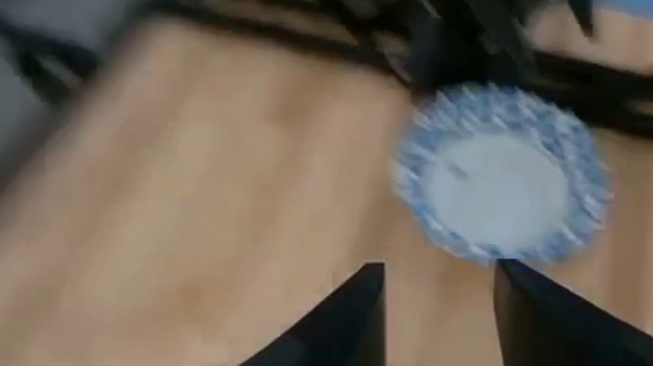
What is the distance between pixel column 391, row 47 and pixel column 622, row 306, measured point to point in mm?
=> about 350 mm
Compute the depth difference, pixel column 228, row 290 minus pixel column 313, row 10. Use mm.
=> about -162 mm
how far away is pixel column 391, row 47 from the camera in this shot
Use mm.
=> about 580 mm
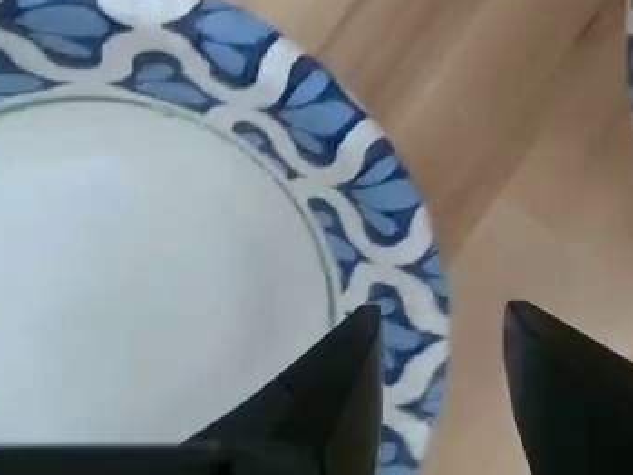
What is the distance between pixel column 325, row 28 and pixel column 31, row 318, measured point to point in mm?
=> about 121 mm
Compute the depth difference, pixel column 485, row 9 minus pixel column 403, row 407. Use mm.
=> about 28 mm
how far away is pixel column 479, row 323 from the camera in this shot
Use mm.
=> about 203 mm
